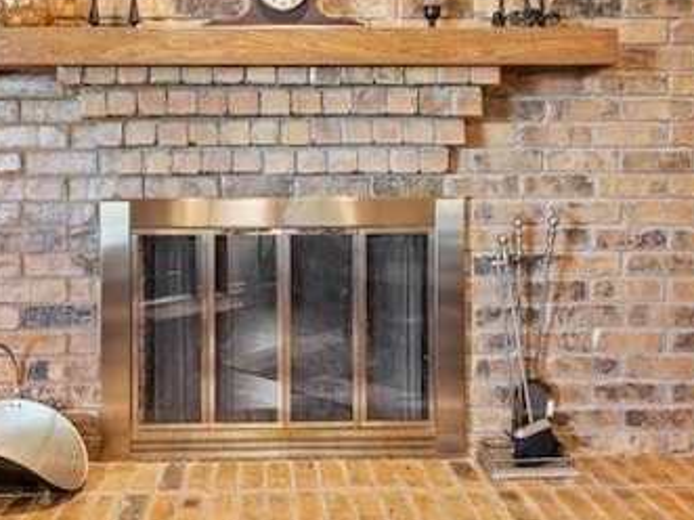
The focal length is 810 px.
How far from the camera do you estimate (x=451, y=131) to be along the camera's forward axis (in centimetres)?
245

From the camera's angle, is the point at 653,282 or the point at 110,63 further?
the point at 653,282

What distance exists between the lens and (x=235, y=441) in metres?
2.55

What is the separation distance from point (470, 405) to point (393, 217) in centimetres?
64

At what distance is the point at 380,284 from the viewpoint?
2.59 metres

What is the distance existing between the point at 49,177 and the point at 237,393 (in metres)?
0.90

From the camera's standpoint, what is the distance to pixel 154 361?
2538 mm

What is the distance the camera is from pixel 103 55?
220cm

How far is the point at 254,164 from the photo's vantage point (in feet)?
8.09

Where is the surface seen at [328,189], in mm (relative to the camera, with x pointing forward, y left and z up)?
(2510, 61, 221)

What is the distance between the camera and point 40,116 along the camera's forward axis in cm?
240

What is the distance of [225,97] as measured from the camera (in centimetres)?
236

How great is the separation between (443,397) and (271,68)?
114 centimetres

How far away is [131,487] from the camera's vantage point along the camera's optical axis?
2282 mm

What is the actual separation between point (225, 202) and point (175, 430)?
28.7 inches

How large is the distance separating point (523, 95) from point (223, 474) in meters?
1.47

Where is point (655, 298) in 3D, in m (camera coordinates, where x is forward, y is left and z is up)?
(2.62, -0.96, -0.12)

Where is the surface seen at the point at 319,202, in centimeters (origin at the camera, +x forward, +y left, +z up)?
(250, 9, 18)

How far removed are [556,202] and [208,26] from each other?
3.94 feet
